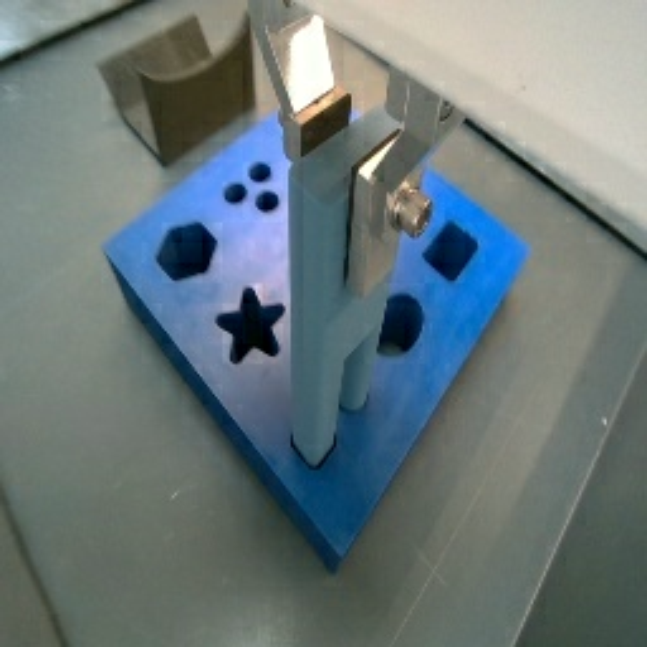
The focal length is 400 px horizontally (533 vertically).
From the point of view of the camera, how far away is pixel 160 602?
235 millimetres

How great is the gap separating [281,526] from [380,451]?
7.9cm

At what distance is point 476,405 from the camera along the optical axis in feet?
0.985

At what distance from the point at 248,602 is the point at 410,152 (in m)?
0.219

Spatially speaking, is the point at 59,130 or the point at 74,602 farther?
the point at 59,130

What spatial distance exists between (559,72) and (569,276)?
35.8cm

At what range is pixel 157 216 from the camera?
0.975ft

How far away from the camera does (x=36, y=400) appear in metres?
0.283

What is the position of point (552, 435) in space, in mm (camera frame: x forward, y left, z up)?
(293, -176, -62)

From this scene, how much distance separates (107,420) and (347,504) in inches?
7.04

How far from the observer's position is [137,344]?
307 mm

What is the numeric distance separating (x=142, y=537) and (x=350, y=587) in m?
0.133

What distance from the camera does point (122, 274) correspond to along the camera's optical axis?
273 mm

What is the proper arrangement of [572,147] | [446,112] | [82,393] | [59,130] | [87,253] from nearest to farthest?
1. [572,147]
2. [446,112]
3. [82,393]
4. [87,253]
5. [59,130]

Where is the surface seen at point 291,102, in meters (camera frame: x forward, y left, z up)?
(0.119, 0.007, 0.051)

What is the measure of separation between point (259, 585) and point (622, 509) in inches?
8.82

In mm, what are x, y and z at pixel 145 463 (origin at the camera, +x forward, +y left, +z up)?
(269, 116, -70)

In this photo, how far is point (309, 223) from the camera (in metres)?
0.124

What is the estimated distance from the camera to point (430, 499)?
26.9 cm

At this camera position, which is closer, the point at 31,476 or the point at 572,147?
the point at 572,147

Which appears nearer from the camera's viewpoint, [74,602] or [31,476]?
[74,602]

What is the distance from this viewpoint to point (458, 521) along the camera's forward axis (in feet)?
0.864

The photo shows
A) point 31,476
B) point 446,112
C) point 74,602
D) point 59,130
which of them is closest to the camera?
point 446,112
